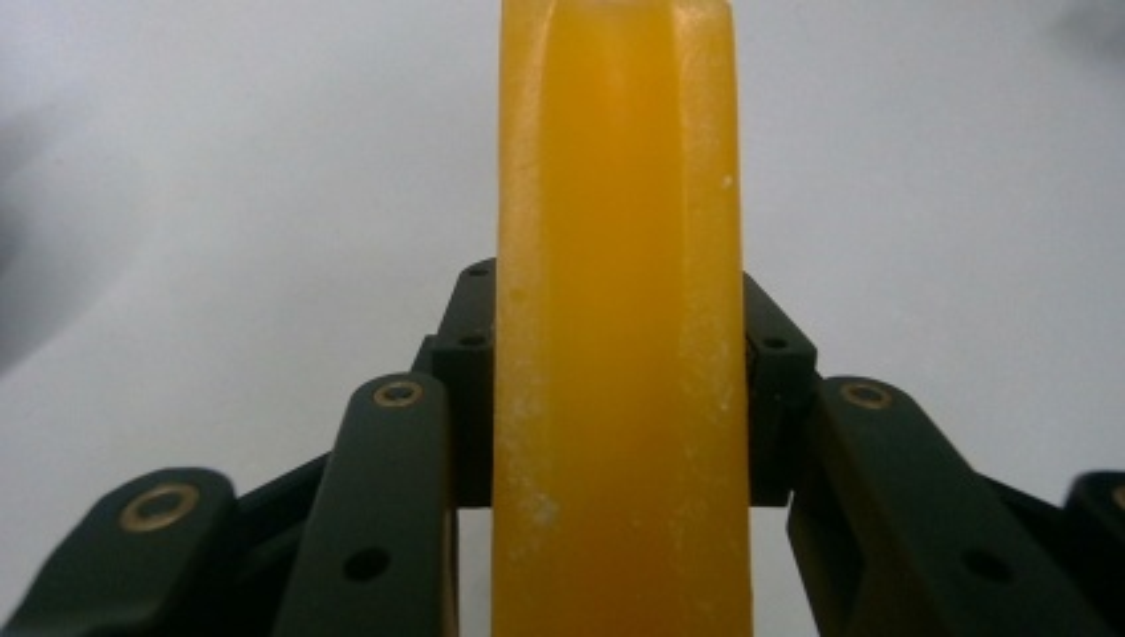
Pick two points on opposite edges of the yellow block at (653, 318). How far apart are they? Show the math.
Real span ~ 3.2 cm
Edge pixels: (497, 318), (741, 318)
Span in pixels = 741 - 497 = 244 px
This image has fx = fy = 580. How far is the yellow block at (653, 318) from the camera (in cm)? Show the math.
Depth = focal length * real span / span in pixels = 580 * 3.2 / 244 = 7.6 cm
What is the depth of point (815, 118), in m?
0.215
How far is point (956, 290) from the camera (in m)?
0.202
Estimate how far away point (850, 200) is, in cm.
20.8
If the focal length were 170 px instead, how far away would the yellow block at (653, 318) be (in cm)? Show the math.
Depth = focal length * real span / span in pixels = 170 * 3.2 / 244 = 2.2 cm
